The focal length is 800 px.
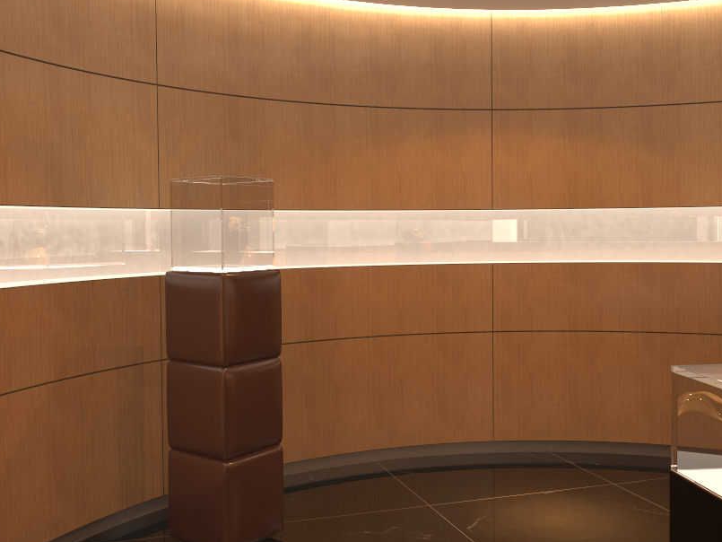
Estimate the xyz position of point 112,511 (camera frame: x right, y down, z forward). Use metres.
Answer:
(-1.42, 1.38, 4.54)

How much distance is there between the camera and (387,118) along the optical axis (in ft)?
18.9

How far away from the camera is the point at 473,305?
19.7ft

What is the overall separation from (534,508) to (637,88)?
3.10 m

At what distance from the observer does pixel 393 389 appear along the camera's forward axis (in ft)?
19.3

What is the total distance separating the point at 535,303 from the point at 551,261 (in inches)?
13.3

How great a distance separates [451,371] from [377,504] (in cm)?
136

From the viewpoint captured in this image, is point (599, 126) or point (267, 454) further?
point (599, 126)

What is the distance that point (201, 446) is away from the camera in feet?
13.7

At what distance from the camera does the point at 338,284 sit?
18.6 feet

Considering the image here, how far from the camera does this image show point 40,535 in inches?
160

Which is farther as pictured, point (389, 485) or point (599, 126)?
point (599, 126)

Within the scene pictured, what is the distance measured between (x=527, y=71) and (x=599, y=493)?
303 centimetres

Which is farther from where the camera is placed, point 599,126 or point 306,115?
point 599,126

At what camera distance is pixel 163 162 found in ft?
15.7

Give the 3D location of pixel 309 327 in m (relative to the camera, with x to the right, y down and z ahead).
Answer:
(-0.36, 0.40, 5.58)

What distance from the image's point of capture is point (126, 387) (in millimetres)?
4603

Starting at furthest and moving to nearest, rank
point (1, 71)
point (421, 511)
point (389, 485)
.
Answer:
1. point (389, 485)
2. point (421, 511)
3. point (1, 71)

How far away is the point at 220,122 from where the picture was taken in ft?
16.7

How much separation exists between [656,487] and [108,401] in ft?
11.6

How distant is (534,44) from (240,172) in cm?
246

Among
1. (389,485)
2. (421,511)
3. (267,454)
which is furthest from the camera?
(389,485)

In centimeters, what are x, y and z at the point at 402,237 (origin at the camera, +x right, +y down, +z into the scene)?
(30, -25, 586)
